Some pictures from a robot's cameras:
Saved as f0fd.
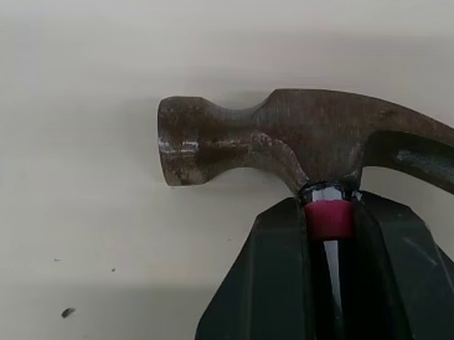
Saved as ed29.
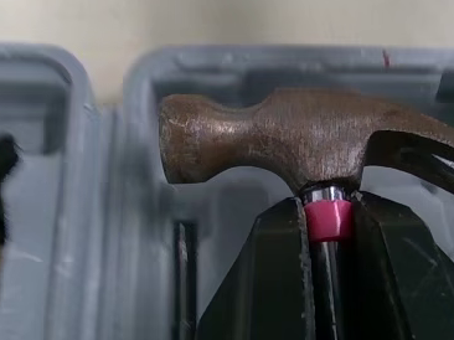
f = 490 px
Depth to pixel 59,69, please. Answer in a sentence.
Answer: The range from the camera to pixel 59,69 is 5.5 inches.
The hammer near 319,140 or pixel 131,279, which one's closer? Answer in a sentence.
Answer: Weighing pixel 131,279 against the hammer near 319,140 for camera distance, the nearer is the hammer near 319,140.
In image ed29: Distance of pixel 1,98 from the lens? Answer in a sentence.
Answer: Looking through the camera, pixel 1,98 is about 5.6 inches away.
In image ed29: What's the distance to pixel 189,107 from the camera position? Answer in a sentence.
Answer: The camera sees pixel 189,107 at a depth of 4.1 inches.
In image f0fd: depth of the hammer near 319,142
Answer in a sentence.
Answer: From the lens, the hammer near 319,142 is about 3.8 inches away.
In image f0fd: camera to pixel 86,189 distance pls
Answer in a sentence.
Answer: Pixel 86,189 is at a depth of 4.7 inches.
